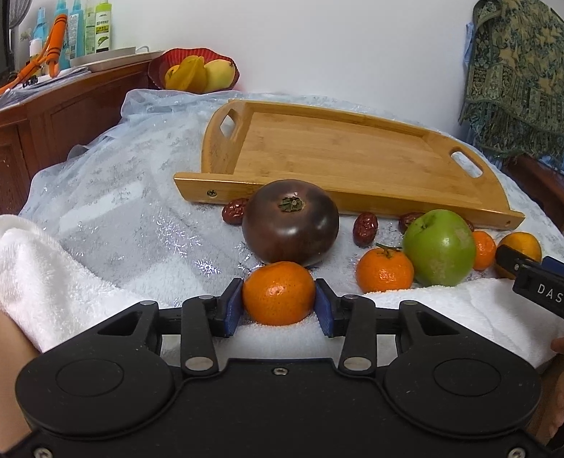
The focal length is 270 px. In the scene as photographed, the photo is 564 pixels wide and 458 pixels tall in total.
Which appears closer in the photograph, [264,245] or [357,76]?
[264,245]

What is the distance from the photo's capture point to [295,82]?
66.9 centimetres

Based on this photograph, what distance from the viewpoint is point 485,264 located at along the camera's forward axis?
0.609 ft

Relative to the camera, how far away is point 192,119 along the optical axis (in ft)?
1.227

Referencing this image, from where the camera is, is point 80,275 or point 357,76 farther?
point 357,76

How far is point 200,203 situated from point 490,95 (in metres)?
0.799

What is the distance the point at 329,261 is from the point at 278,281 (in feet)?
0.218

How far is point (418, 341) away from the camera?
68mm

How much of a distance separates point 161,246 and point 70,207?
130mm

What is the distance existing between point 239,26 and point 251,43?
63 millimetres

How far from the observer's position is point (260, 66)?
0.639 meters

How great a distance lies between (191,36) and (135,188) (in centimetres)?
60.9

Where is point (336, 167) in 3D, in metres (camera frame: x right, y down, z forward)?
(0.057, -0.065, 0.275)

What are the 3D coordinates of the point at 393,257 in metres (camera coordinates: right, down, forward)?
(0.072, 0.019, 0.165)

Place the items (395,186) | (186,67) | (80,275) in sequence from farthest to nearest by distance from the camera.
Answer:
1. (186,67)
2. (395,186)
3. (80,275)

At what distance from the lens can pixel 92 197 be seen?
21.9 cm

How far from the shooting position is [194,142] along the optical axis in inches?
11.86

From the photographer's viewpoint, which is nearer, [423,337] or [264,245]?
[423,337]

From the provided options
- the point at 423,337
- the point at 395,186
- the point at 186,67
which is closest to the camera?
the point at 423,337

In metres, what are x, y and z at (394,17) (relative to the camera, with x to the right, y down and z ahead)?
(0.317, -0.585, 0.526)

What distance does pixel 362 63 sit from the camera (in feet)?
2.047

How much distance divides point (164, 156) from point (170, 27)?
1.900ft

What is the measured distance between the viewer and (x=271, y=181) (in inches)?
8.09
